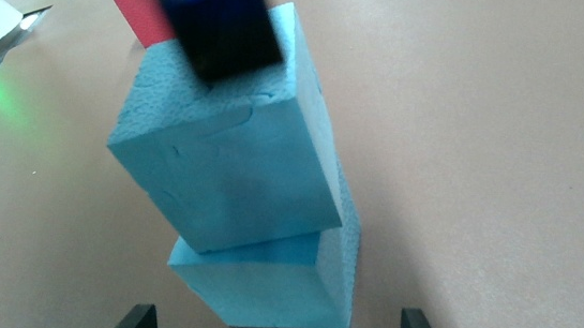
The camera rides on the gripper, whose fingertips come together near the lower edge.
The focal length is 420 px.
fingertips to the resting block at pixel x=294, y=282 under 0.96 centimeters? Answer: No
